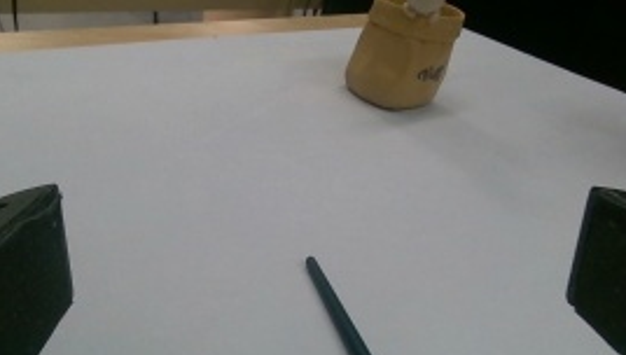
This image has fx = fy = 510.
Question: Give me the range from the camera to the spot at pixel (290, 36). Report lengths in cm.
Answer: 53.7 centimetres

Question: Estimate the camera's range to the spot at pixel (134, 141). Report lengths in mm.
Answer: 296 millimetres

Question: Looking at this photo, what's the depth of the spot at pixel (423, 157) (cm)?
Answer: 36.0 centimetres

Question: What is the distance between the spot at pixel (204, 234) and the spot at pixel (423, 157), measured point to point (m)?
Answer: 0.182 metres

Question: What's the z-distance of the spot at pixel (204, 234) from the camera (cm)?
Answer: 23.8 centimetres

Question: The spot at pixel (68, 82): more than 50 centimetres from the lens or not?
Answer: no

